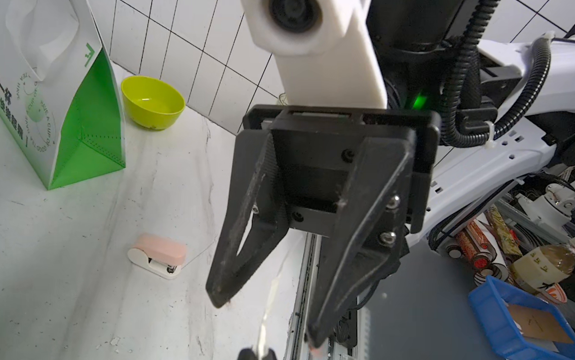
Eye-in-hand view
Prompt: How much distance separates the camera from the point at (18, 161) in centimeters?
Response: That's 36 cm.

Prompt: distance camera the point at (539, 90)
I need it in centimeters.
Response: I'd estimate 29 cm.

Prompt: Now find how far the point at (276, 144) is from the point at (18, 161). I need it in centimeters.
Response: roughly 40 cm

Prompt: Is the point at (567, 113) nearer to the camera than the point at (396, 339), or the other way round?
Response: The point at (567, 113), it seems.

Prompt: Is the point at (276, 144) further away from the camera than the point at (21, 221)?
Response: no

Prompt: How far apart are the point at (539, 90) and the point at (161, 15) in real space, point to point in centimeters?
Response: ~66 cm

